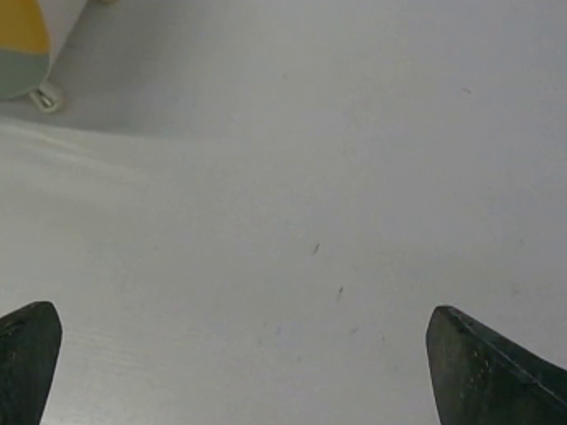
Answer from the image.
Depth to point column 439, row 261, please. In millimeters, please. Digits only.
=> 462
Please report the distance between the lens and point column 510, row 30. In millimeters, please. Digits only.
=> 562
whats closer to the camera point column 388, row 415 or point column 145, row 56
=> point column 388, row 415
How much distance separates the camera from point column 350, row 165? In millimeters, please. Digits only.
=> 499
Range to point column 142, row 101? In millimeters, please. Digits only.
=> 528
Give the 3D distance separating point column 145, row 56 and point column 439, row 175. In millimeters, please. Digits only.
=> 262
